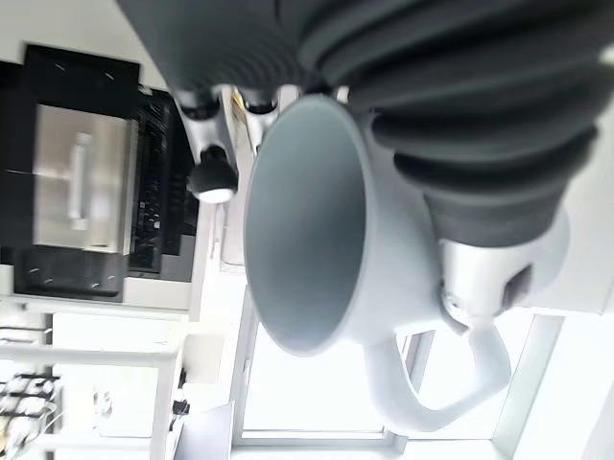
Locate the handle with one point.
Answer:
(451, 382)

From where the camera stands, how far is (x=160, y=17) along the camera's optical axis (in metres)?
0.06

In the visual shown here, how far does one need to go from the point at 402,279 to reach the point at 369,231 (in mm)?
18

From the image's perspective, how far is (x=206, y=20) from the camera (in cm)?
6.2

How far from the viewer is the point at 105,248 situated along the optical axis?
61.2cm

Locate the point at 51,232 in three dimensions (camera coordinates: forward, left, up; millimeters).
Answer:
(592, 514, 24)

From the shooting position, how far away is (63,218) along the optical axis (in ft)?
1.94

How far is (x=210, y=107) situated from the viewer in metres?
0.10

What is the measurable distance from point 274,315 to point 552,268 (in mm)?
95

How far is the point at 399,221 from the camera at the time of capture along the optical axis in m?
0.08

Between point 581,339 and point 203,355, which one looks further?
point 581,339

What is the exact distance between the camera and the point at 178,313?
91.7 cm

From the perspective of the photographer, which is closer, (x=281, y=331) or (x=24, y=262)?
(x=281, y=331)

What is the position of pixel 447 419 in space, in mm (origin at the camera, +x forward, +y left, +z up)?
(103, -47, -61)

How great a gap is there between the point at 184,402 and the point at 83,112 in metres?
0.88

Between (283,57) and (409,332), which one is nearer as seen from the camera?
(283,57)

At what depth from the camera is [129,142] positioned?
0.58 meters
